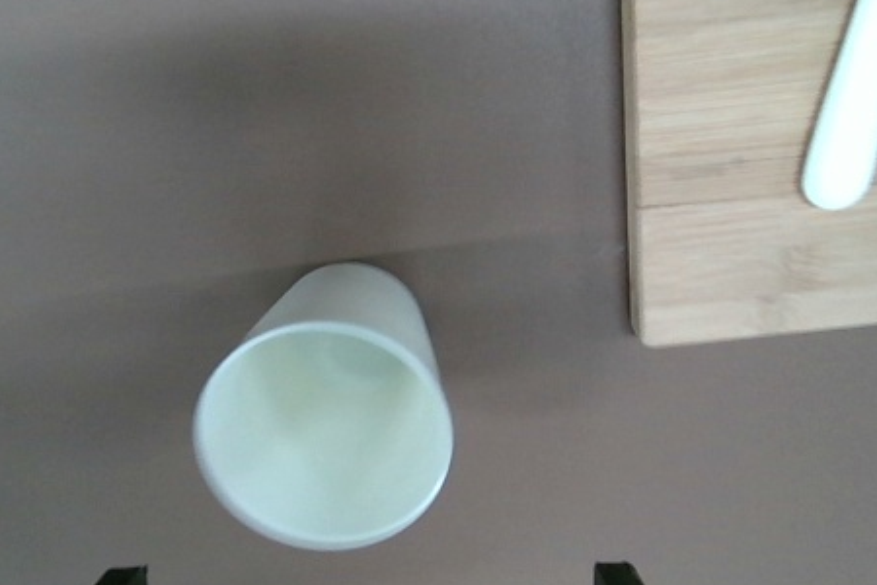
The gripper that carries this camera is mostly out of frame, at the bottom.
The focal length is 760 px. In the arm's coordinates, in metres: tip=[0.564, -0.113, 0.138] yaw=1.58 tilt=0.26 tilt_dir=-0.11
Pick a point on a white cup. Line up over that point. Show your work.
White cup: at (345, 367)
Spot straight below the gripper: (400, 321)
Gap right in the picture ≈ -0.021 m
Gap up in the picture ≈ -0.015 m
Picture right, in the arm's axes = (cos(yaw), sin(yaw)) = (cos(1.58), sin(1.58)) = (-0.009, 1.000)
Picture up, in the arm's axes = (-sin(yaw), cos(yaw)) = (-1.000, -0.009)
Move = gap right × picture right + gap up × picture up = -0.021 × (-0.009, 1.000) + (-0.015) × (-1.000, -0.009) = (0.015, -0.021) m
Target = tip + move = (0.564, -0.113) + (0.015, -0.021) = (0.579, -0.134) m
Distance to move = √(0.015² + (-0.021)²) = 0.026 m
Lined up to begin with (within 0.02 m)? 0.026 ≥ 0.02, so no
